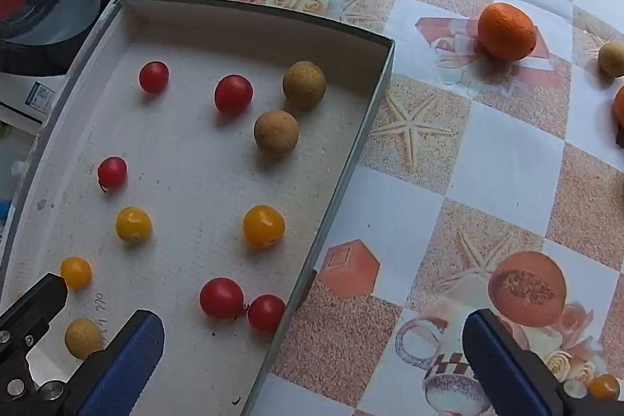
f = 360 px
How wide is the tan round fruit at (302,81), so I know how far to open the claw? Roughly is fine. 1 inch
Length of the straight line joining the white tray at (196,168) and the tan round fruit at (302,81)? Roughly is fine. 3 inches
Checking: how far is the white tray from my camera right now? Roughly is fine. 8 inches
